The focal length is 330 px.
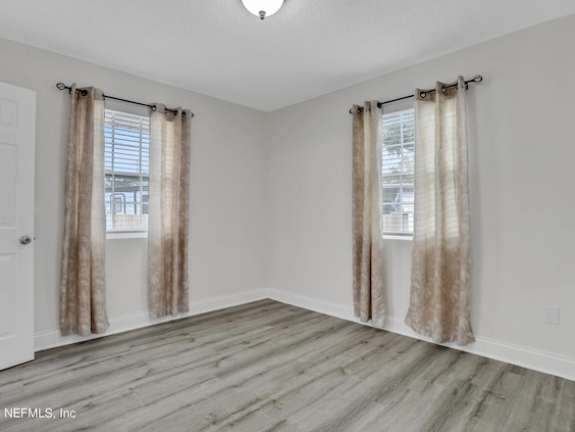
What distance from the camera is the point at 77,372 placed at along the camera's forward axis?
2492 mm

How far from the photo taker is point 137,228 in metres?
3.55

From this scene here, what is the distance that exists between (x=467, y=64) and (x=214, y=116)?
9.14ft

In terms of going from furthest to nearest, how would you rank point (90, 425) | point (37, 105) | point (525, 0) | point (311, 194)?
point (311, 194) > point (37, 105) > point (525, 0) > point (90, 425)

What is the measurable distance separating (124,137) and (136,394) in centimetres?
246

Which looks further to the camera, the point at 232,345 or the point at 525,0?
the point at 232,345

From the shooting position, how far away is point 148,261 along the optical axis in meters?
3.55

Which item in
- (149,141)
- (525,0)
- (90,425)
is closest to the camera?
(90,425)

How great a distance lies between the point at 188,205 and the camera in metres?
3.81

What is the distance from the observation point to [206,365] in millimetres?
2627

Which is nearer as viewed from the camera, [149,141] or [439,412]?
[439,412]

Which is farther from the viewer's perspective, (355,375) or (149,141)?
(149,141)

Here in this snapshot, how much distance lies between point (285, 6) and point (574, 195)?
8.07 feet

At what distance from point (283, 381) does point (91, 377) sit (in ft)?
4.55

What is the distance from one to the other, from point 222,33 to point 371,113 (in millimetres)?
1642

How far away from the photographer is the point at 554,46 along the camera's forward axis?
249 centimetres

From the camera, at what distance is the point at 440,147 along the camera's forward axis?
9.63ft

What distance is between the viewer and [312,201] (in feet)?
13.8

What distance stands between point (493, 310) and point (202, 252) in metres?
3.04

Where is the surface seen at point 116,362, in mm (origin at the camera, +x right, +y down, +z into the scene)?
(-1361, 1160, 2680)

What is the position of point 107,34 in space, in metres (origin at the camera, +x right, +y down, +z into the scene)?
(-1.46, -1.48, 2.73)

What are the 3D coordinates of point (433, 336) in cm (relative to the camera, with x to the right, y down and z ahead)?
(128, 105, 294)

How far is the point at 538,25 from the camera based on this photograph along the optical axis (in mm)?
2544
